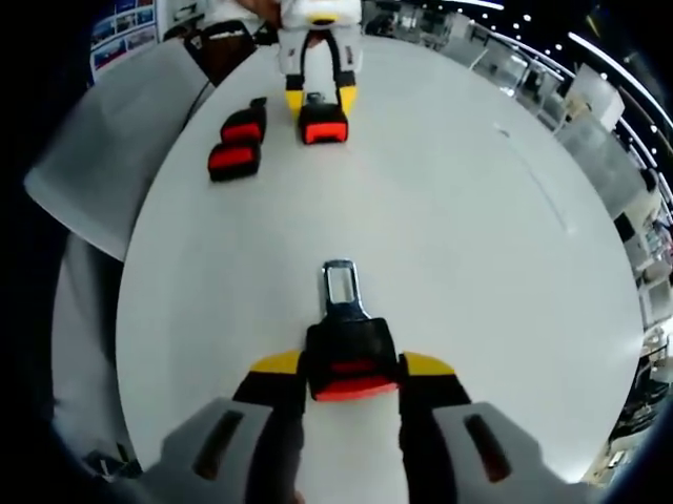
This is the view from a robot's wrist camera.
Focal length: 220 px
Along the camera's viewing axis, pixel x=440, y=184 is 21 cm out.
The distance from pixel x=155, y=218 to pixel x=154, y=267 is 6 cm.
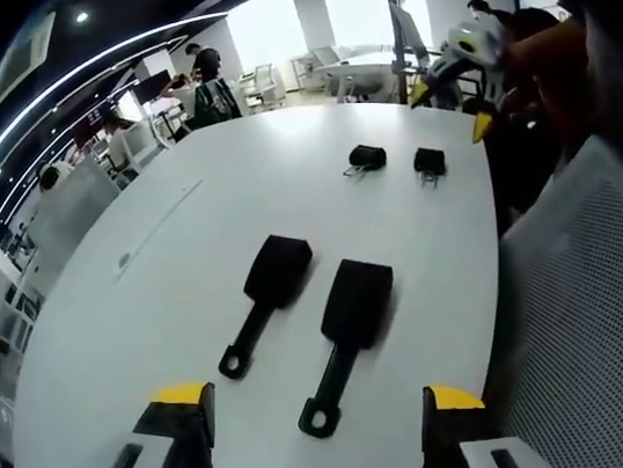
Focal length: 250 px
Along the camera's viewing axis, pixel x=222, y=209 is 39 cm out.
The distance from pixel x=272, y=93 to pixel x=435, y=190 is 396 cm.
